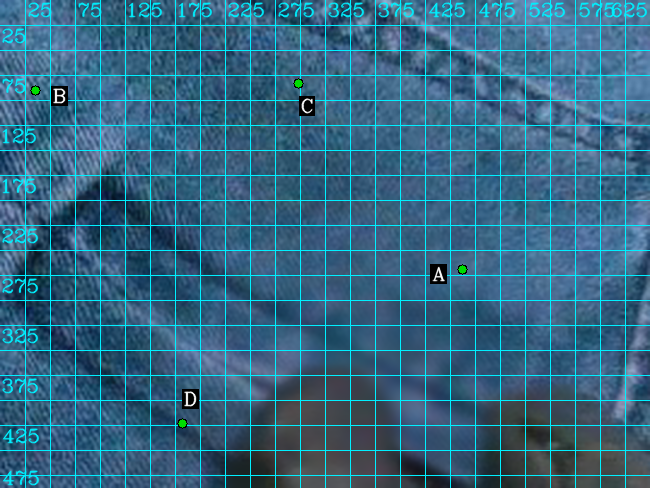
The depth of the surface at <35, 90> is 0.11 m.
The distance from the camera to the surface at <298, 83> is 0.12 m.
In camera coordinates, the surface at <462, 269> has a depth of 0.12 m.
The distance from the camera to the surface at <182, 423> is 0.10 m.
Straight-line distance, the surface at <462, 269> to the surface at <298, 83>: 0.03 m.
